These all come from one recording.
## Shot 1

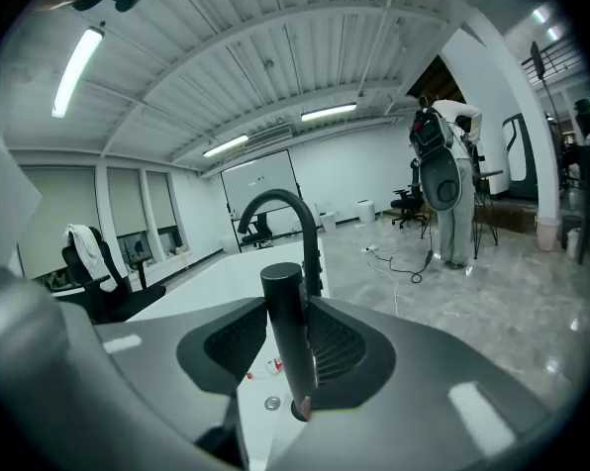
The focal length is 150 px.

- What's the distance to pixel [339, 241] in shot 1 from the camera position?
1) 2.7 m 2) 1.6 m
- 1
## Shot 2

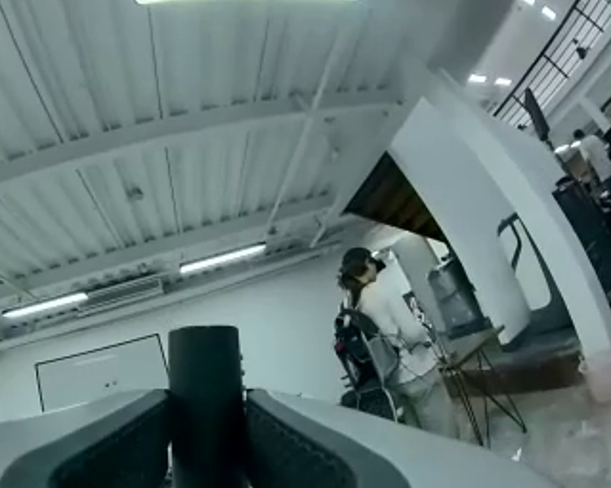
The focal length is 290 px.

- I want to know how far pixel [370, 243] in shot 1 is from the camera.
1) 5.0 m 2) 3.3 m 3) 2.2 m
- 3
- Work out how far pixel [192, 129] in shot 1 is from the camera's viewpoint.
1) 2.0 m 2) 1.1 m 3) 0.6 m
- 1
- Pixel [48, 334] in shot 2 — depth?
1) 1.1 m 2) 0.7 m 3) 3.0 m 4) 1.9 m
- 3
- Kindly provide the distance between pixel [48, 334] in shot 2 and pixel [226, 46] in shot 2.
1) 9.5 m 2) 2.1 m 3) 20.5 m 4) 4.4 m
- 4
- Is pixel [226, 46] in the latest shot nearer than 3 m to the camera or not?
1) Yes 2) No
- 1
